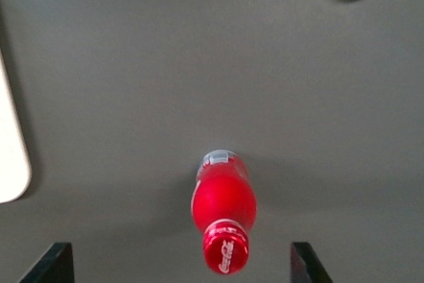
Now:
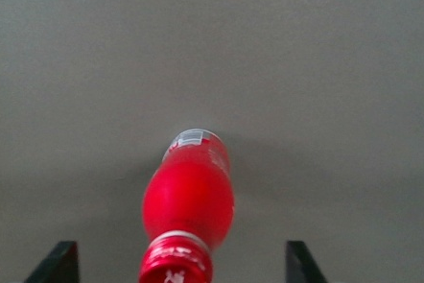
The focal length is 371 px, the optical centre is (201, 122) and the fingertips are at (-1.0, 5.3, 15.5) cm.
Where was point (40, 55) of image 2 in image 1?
[100, 92]
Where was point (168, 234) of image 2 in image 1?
[219, 221]
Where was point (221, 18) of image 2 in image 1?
[240, 64]
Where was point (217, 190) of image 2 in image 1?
[245, 194]
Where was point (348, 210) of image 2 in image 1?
[342, 214]
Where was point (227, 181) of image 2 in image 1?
[251, 189]
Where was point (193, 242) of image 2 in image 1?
[236, 225]
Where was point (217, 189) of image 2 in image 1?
[245, 193]
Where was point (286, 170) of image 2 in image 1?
[292, 182]
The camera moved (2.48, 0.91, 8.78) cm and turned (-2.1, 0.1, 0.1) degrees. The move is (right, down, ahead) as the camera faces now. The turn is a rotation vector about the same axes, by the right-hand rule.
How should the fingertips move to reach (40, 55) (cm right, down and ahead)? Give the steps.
Match in image 1: (100, 92)
Lens distortion: small
Without the rotation = (100, 92) rotated by (2.1, -0.1, -0.1) degrees = (99, 78)
Shift in x = 99 - 40 = 59 px
Pixels from centre = 99 - 201 = -102 px
Depth = (focal length × move right - pixels from centre × move ahead) / shift = (371 × 2.48 - (-102) × 8.78) / 59 = (920.08 - (-895.56)) / 59 = 1815.64 / 59 = 30.8 cm
Right of the camera = (x - centre x) × depth / focal length = (40 - 201) × 30.8 / 371 = -13.4 cm
Down from the camera = (y - centre y) × depth / focal length = (55 - 122) × 30.8 / 371 = -5.6 cm
Offset = (right, down, depth) - fingertips = (-13.4, -5.6, 30.8) - (-1.0, 5.3, 15.5) = (-12.4, -10.9, 15.3) cm
Is that point where the fingertips would close? no
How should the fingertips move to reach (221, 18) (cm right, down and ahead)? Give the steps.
Match in image 1: (240, 64)
Lens distortion: small
Without the rotation = (240, 64) rotated by (2.1, -0.1, -0.1) degrees = (239, 50)
Shift in y = 50 - 18 = 32 px
Pixels from centre = 50 - 122 = -72 px
Depth = (focal length × move down - pixels from centre × move ahead) / shift = (371 × 0.91 - (-72) × 8.78) / 32 = (337.61 - (-632.16)) / 32 = 969.77 / 32 = 30.3 cm
Right of the camera = (x - centre x) × depth / focal length = (221 - 201) × 30.3 / 371 = 1.6 cm
Down from the camera = (y - centre y) × depth / focal length = (18 - 122) × 30.3 / 371 = -8.5 cm
Offset = (right, down, depth) - fingertips = (1.6, -8.5, 30.3) - (-1.0, 5.3, 15.5) = (2.6, -13.8, 14.8) cm
Is that point where the fingertips would close? no
